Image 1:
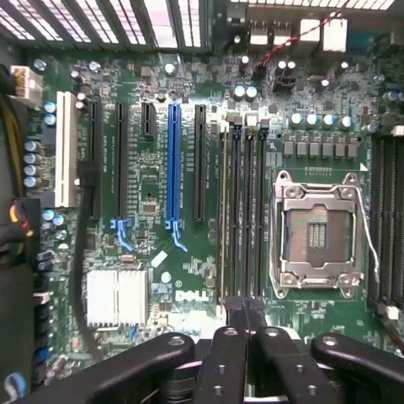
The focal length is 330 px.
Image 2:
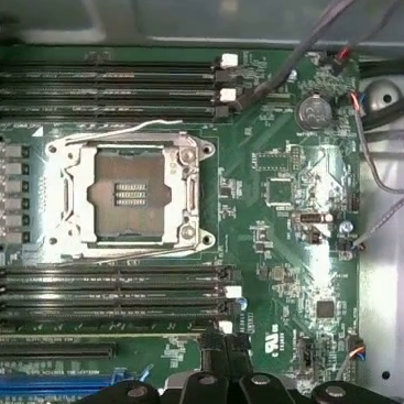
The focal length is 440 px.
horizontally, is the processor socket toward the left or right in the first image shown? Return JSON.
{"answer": "right"}
